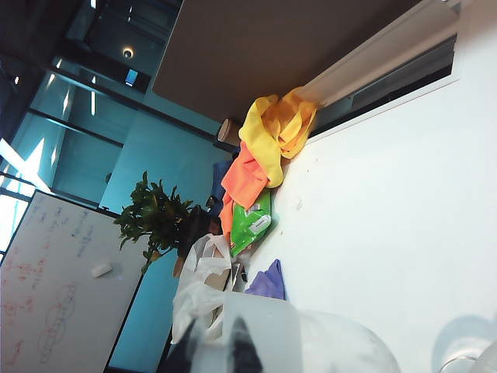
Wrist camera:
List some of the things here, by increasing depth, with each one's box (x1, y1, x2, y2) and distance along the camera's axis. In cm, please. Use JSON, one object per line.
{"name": "purple cloth", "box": [245, 259, 286, 300], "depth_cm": 65.3}
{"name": "green plastic packet", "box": [231, 189, 271, 256], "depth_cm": 77.1}
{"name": "white plastic bag", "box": [172, 234, 231, 344], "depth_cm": 82.4}
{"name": "yellow cloth", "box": [239, 88, 316, 188], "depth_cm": 83.4}
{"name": "orange cloth", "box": [220, 141, 268, 242], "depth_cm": 84.3}
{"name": "green potted plant", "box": [114, 171, 220, 274], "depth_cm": 94.0}
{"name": "whiteboard", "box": [0, 192, 146, 373], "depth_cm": 252.7}
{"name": "white whiteboard eraser", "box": [91, 263, 112, 278], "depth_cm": 257.9}
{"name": "clear glass", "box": [0, 195, 28, 251], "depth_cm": 357.5}
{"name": "clear glass", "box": [52, 131, 120, 204], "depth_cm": 362.3}
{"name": "clear glass", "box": [85, 0, 177, 76], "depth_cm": 440.7}

